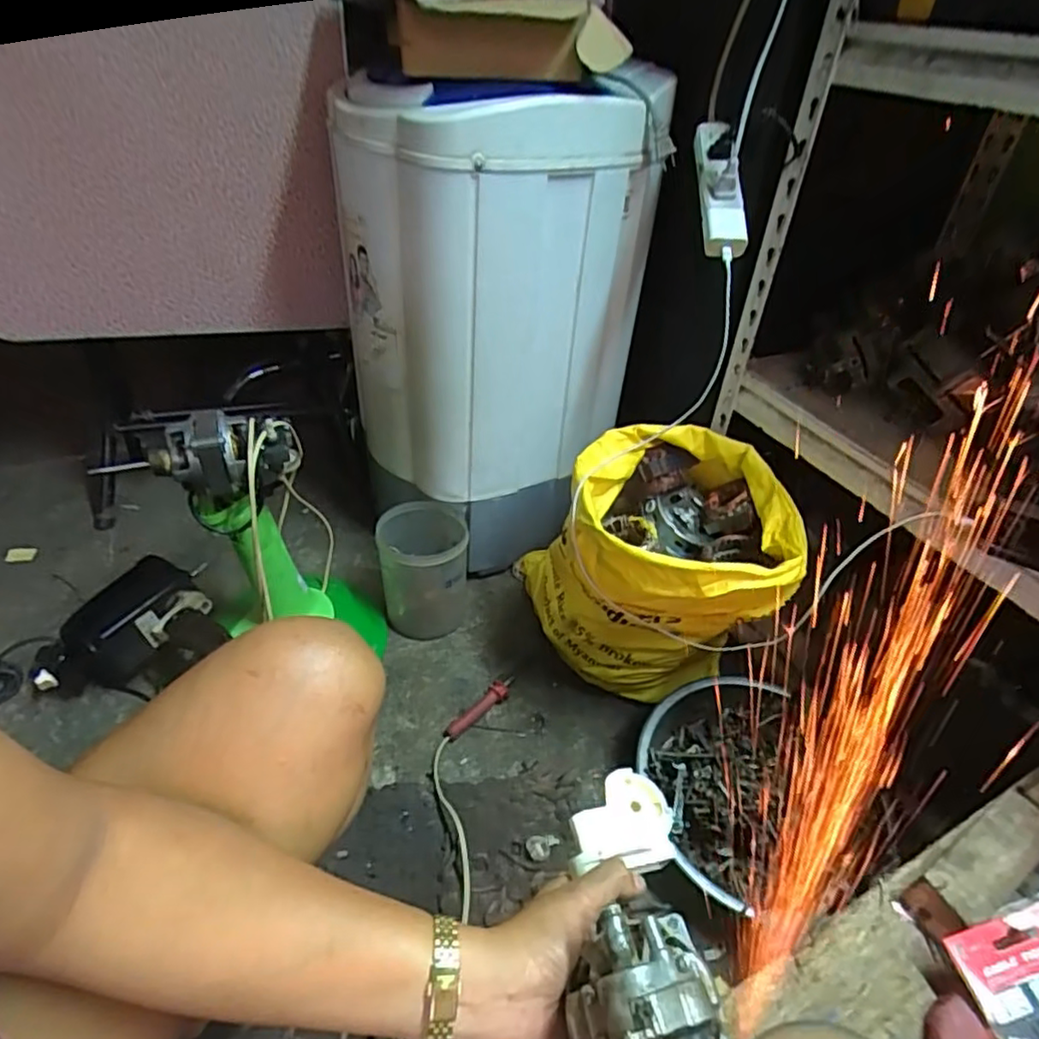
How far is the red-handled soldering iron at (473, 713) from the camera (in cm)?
92.7
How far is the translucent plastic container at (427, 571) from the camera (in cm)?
100.4
